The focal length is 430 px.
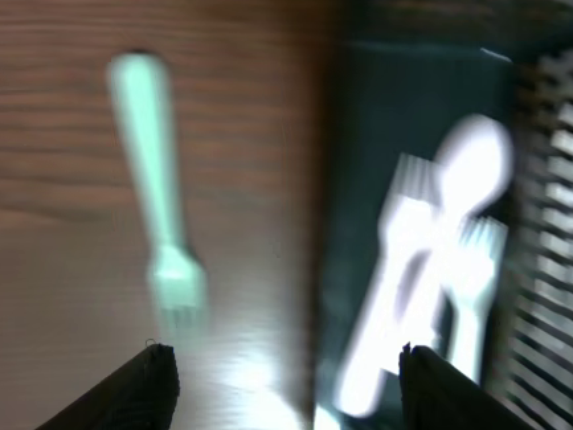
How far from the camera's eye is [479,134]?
247mm

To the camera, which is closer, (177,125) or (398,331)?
(177,125)

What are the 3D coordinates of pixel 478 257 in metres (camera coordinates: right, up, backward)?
(0.117, -0.026, -0.262)

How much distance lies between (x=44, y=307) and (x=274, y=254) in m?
0.133

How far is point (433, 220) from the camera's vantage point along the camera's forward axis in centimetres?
25.5

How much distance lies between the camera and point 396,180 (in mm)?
248

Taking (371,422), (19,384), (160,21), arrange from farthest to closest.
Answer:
(371,422) → (19,384) → (160,21)

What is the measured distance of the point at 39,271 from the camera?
0.771ft

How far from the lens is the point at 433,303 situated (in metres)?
0.262

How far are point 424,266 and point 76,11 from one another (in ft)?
0.772

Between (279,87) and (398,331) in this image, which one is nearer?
(279,87)

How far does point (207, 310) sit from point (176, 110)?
0.114 metres

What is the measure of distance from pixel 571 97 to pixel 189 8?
19.5 centimetres

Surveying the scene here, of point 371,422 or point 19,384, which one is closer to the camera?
point 19,384

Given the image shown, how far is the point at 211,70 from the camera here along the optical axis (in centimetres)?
22.8

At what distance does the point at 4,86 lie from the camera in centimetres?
21.7

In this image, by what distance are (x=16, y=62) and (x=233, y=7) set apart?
11.5 cm

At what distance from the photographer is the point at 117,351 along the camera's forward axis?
248 mm

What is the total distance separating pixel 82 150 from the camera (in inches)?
8.94

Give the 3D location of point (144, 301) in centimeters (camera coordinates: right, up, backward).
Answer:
(-8.1, -4.9, -24.5)

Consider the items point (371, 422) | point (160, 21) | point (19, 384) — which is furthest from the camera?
point (371, 422)

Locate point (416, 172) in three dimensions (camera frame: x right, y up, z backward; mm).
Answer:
(75, 24, -249)

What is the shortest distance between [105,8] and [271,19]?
0.085m
